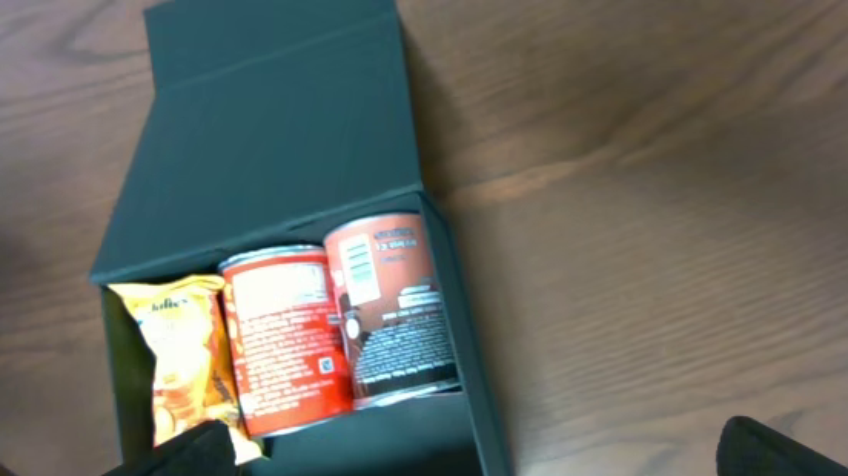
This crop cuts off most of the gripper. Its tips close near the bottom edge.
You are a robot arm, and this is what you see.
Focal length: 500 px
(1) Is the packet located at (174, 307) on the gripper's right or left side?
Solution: left
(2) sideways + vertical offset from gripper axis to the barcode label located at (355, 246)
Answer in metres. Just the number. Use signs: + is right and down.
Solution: (-0.064, 0.029)
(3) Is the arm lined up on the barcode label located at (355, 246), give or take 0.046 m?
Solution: No.
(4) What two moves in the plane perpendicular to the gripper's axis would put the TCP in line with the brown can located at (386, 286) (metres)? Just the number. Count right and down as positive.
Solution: (-0.045, 0.046)
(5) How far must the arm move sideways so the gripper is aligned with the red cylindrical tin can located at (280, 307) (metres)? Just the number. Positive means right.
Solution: -0.106
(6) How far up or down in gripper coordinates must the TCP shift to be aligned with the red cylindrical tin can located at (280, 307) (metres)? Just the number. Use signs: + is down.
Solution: 0.061
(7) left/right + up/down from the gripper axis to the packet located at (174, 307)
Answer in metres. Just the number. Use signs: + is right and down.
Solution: (-0.165, 0.061)
